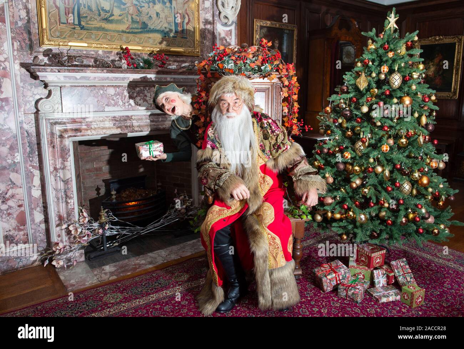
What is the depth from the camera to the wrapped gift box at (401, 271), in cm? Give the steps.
Edges: (397, 259), (408, 285)
Actual size across the view: about 22.7 cm
Size in pixels = sqrt((408 - 397)^2 + (285 - 259)^2) = 28 px
Focal length: about 360 px
Distance = focal length * actual size / size in pixels = 360 * 22.7 / 28 = 291.9 cm
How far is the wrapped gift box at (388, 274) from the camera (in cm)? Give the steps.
Edges: (383, 264), (393, 283)
Actual size across the view: about 17.0 cm
Size in pixels = sqrt((393 - 383)^2 + (283 - 264)^2) = 21 px
Distance = focal length * actual size / size in pixels = 360 * 17.0 / 21 = 291.4 cm
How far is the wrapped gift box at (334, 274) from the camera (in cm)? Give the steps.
Edges: (316, 283), (348, 267)
Actual size across the view: about 27.9 cm
Size in pixels = sqrt((348 - 316)^2 + (283 - 267)^2) = 36 px
Distance = focal length * actual size / size in pixels = 360 * 27.9 / 36 = 279.0 cm
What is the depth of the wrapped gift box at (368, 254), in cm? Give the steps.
Edges: (356, 256), (385, 256)
Actual size across the view: about 24.8 cm
Size in pixels = 385 - 356 = 29 px
Distance = focal length * actual size / size in pixels = 360 * 24.8 / 29 = 307.9 cm
